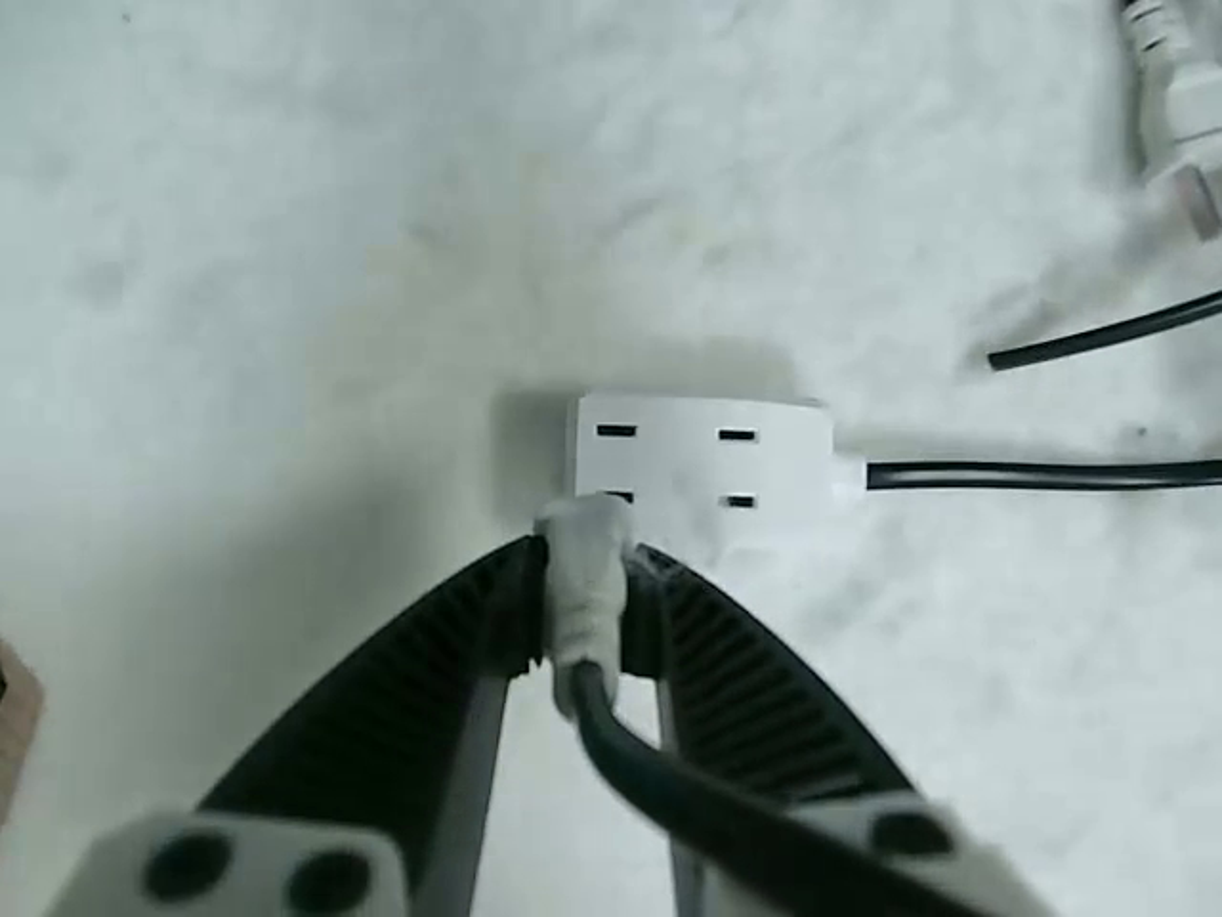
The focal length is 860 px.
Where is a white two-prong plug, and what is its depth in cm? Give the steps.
Position in the image: (585, 556)
Edge pixels: (544, 603), (625, 595)
Size in the image = √((625 − 544)² + (603 − 595)²) = 81 px
Actual size ≈ 1.2 cm
Distance = focal length × actual size ÷ size in the image = 860 × 1.2 ÷ 81 = 12.7 cm
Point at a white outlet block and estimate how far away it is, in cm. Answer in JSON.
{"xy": [701, 459], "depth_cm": 16.8}
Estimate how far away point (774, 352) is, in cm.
17.9
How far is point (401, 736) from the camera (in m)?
0.092
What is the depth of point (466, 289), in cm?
17.9
